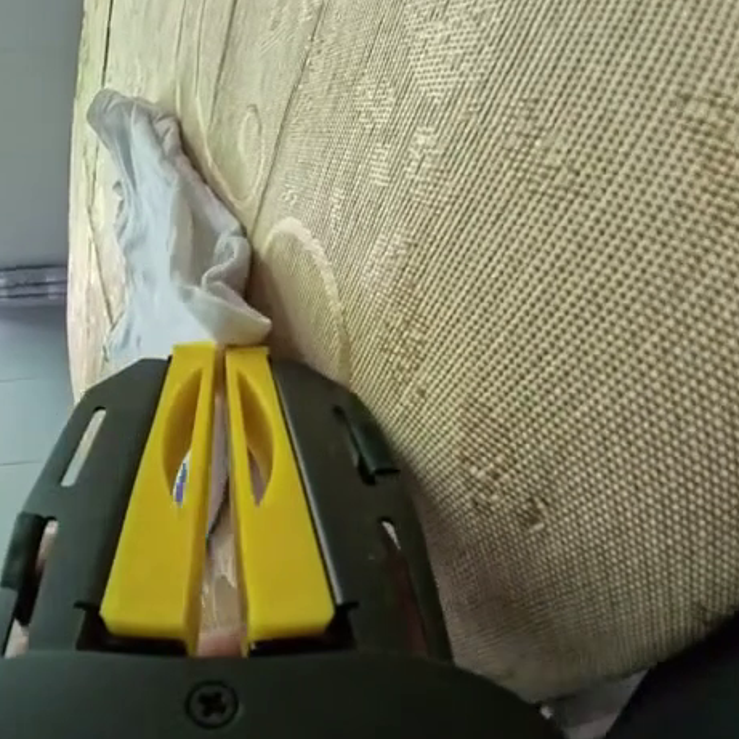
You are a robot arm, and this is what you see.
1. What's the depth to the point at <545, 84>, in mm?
~110 millimetres
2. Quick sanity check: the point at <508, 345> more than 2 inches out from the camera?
yes
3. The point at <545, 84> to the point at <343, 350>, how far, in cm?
~13.3 centimetres
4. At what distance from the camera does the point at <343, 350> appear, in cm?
~20.5 centimetres
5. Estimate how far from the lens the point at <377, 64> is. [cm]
~16.2 centimetres
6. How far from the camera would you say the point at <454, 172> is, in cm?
~14.2 centimetres
